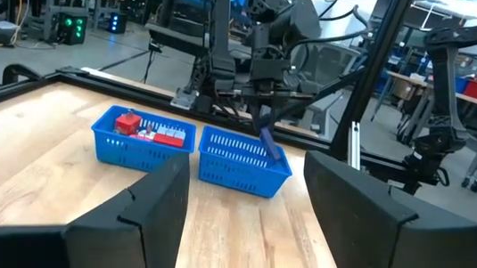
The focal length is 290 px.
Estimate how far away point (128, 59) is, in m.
4.46
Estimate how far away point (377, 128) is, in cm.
425.6
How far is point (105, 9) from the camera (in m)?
5.10
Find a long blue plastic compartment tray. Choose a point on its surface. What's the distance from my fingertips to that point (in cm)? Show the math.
Where the fingertips would meet: pixel (245, 161), depth: about 11.0 cm
Long blue plastic compartment tray: pixel (237, 166), depth: about 43.0 cm
Forward = object depth - fingertip depth = 43.0 - 11.0 = 32.0 cm
Right of the fingertips: about 1.7 cm
Down from the fingertips: about 6.3 cm
Distance = sqrt(forward^2 + right^2 + down^2) = sqrt(32.0^2 + 1.7^2 + 6.3^2) = 32.7 cm
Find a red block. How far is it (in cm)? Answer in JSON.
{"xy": [161, 139], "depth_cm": 43.9}
